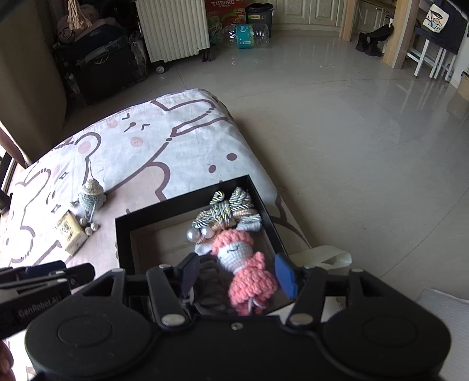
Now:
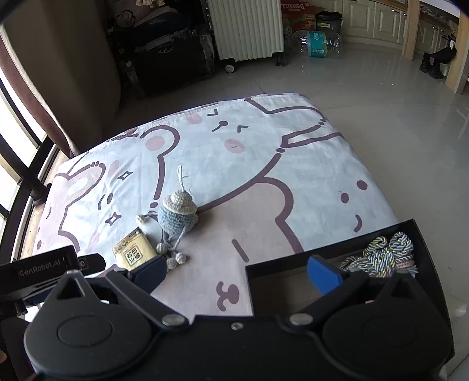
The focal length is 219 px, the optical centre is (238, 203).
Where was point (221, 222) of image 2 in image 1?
[120, 198]
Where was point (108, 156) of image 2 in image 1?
[52, 163]
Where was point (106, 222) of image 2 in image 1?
[51, 212]
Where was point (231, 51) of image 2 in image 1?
[161, 53]
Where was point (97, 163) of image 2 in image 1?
[45, 169]
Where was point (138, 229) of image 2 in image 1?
[68, 210]
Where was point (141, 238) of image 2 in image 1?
[70, 216]
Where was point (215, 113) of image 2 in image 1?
[127, 117]
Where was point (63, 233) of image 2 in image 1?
[23, 227]
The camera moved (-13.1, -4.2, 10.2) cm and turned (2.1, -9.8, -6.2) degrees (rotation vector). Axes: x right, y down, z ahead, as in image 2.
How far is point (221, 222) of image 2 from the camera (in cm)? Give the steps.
Same point in image 1: (120, 198)
Lens distortion: too large to triangulate
Depth ≈ 30.3 cm
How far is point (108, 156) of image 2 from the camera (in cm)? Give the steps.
Same point in image 1: (52, 163)
Lens distortion: too large to triangulate
Depth ≈ 43.7 cm
